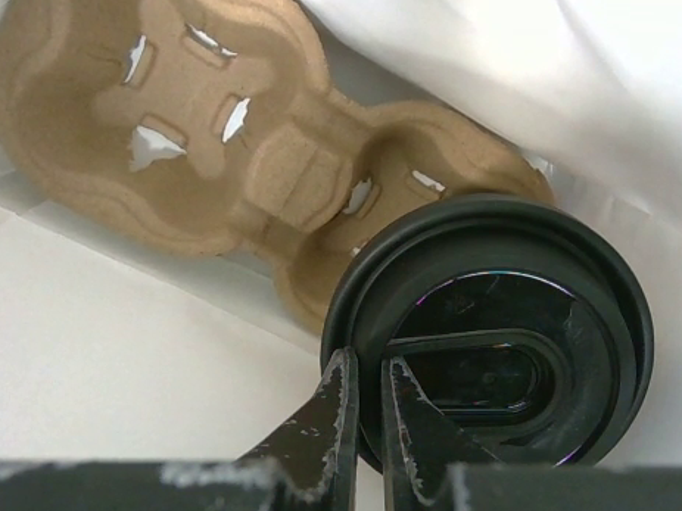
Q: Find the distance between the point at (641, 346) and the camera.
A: 14.8 centimeters.
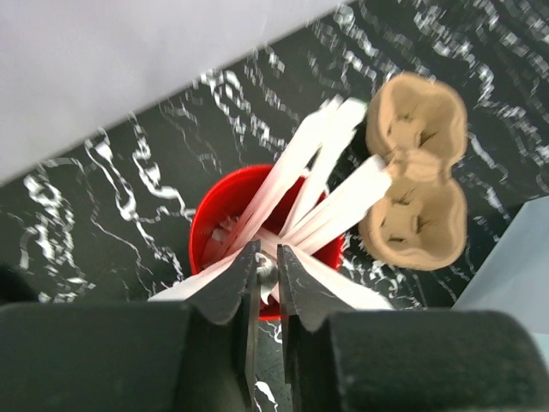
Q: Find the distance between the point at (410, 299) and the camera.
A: 38.7 centimeters.
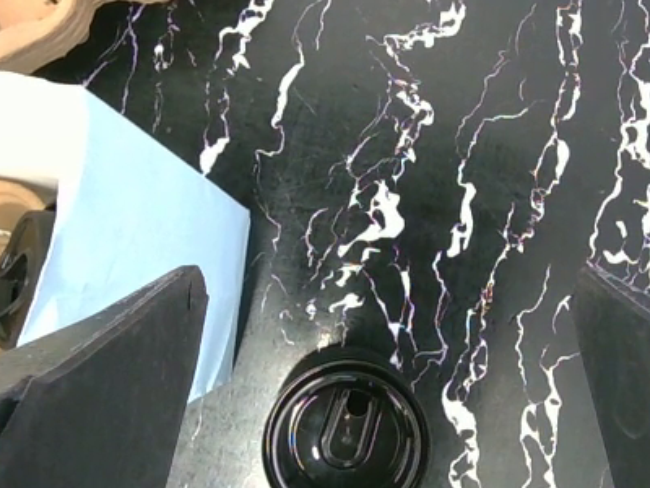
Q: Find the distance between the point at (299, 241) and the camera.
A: 43.4 centimeters.
